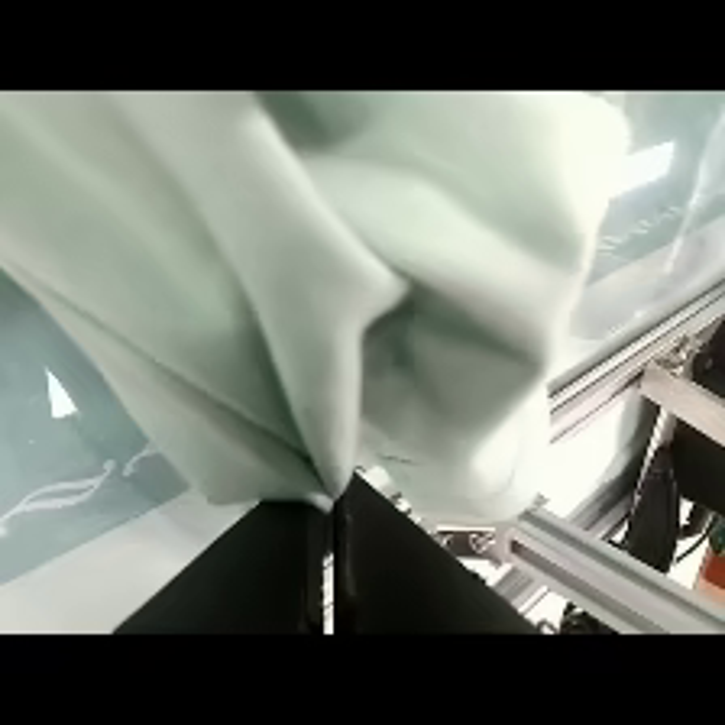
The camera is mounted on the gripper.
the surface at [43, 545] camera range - 20.5 cm.
